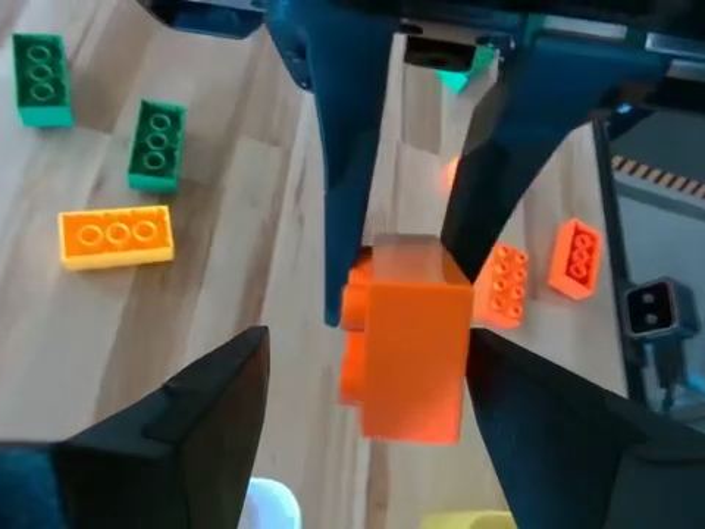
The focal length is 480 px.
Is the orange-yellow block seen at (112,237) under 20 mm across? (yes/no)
no
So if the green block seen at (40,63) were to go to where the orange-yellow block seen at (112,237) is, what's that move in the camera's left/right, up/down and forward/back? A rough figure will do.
right 63 mm, down 123 mm, back 26 mm
